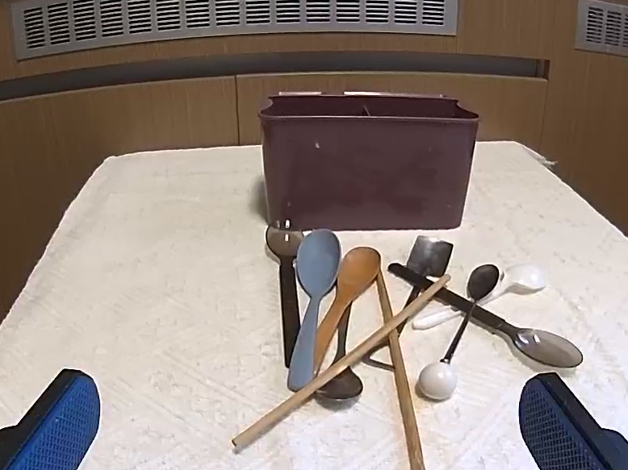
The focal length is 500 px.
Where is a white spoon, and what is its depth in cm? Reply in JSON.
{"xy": [500, 289], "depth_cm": 35.4}
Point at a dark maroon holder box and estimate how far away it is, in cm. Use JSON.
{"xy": [369, 157], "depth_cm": 40.9}
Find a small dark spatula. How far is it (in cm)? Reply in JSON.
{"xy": [428, 258], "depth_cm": 38.7}
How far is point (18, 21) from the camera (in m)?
0.544
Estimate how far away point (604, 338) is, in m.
0.300
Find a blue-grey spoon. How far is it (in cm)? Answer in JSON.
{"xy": [312, 293], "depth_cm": 35.8}
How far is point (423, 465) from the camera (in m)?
0.223
